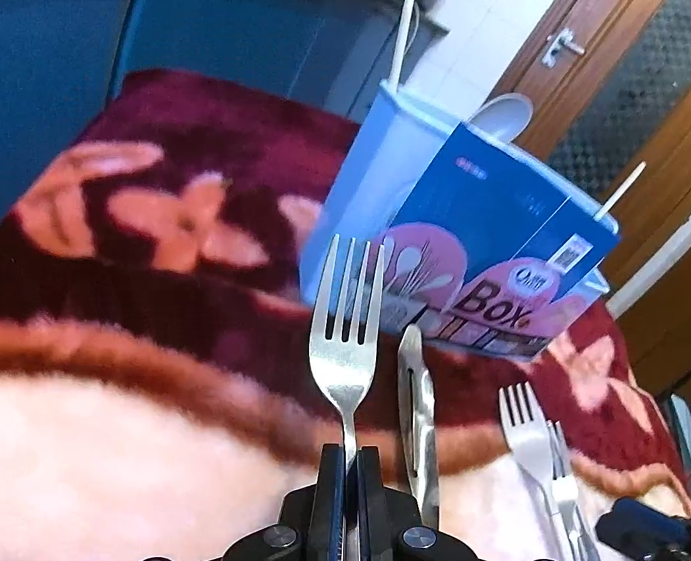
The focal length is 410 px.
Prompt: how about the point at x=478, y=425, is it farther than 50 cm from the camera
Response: no

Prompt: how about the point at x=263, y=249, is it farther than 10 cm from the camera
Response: yes

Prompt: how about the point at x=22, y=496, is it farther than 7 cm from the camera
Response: yes

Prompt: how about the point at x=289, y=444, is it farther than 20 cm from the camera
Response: no

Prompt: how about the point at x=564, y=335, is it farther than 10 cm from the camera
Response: yes

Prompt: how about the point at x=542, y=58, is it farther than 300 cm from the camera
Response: no

